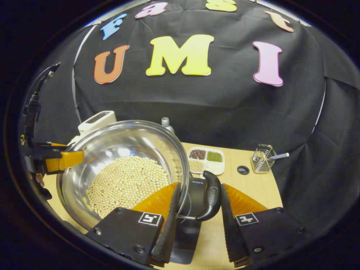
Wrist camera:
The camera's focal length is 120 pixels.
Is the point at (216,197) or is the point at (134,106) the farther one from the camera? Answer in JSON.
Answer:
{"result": "point at (134,106)"}
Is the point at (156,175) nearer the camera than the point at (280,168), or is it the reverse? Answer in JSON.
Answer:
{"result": "point at (156,175)"}
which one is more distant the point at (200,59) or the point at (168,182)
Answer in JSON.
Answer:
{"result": "point at (200,59)"}
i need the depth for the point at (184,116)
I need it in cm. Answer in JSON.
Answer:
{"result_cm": 66.7}
